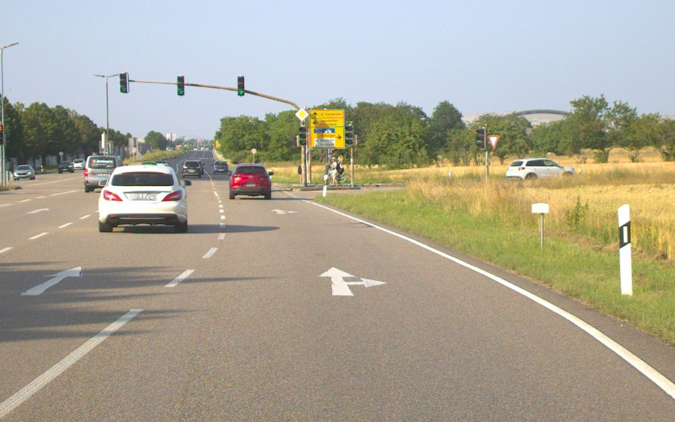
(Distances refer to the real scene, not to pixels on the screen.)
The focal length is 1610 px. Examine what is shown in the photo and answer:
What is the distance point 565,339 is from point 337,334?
78.9 inches

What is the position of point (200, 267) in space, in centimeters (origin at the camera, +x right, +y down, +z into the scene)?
(-196, 80, 2311)

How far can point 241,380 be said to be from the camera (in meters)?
11.3

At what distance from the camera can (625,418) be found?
9.76 meters

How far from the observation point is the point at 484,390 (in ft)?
35.4

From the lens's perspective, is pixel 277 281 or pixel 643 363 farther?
pixel 277 281

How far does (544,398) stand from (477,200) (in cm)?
3405

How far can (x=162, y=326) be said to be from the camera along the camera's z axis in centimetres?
1470

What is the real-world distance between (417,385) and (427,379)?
0.35 metres

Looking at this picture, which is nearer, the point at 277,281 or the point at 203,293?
the point at 203,293

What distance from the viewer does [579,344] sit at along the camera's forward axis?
13.7 meters

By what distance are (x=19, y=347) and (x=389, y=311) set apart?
4.55 metres

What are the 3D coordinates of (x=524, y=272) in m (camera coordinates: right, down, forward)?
(2.60, 0.84, 22.32)

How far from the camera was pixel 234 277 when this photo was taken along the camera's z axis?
2116 centimetres

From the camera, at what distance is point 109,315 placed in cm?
1579

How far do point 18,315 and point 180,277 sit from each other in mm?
5456

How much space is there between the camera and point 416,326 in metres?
15.0

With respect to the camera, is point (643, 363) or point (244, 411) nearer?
point (244, 411)

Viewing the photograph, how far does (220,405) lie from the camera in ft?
33.1

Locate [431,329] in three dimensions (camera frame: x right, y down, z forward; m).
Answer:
(0.86, 1.07, 14.68)

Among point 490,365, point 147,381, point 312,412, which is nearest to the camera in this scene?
point 312,412

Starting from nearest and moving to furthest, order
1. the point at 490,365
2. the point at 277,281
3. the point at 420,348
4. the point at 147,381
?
the point at 147,381
the point at 490,365
the point at 420,348
the point at 277,281

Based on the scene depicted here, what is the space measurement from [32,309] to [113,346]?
3.24 m
